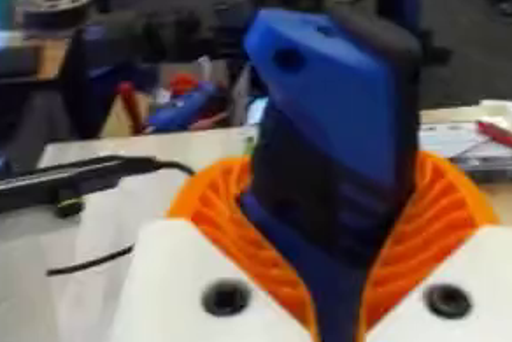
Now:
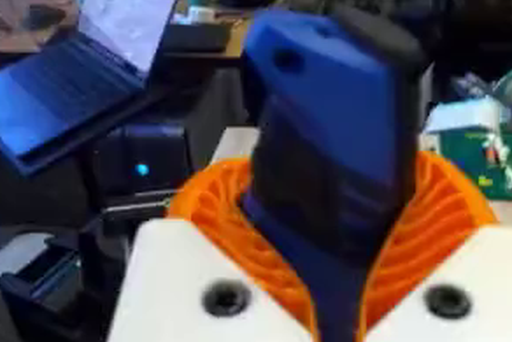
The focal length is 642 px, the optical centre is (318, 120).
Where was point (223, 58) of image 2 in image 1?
[38, 81]
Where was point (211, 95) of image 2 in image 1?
[30, 120]
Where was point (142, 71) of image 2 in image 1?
out of view
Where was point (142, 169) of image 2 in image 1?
out of view
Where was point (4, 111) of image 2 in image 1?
out of view
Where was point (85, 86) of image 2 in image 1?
out of view
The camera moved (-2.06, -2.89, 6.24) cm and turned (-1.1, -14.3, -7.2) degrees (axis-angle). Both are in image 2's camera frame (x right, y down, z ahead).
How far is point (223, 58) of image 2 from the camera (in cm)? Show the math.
Match in image 1: (38, 81)
Lens distortion: small
Corrected for the turn = (38, 81) rotated by (1.1, 14.3, 7.2) degrees = (220, 49)
Disparity in y = 49 - 58 = -9 px, too small to triangulate
Estimated depth ~ 148.5 cm
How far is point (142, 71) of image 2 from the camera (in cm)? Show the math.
Match in image 1: out of view, so can't triangulate
Estimated depth ~ 112.1 cm
